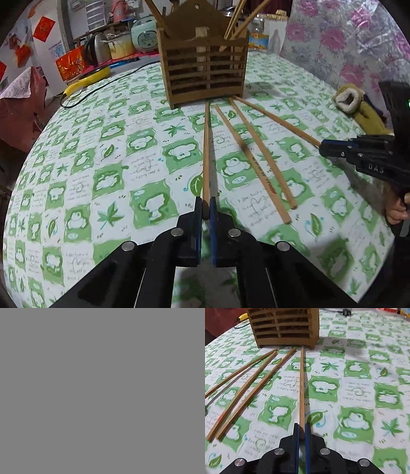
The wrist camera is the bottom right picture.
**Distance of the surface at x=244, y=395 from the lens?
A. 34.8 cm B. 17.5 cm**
B

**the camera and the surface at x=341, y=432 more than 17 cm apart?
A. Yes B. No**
B

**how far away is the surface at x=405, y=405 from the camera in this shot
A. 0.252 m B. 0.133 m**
B

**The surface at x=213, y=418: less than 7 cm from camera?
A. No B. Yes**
A

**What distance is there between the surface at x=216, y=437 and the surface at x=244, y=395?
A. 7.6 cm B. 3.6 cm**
A

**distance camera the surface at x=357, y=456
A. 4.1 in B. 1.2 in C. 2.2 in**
A

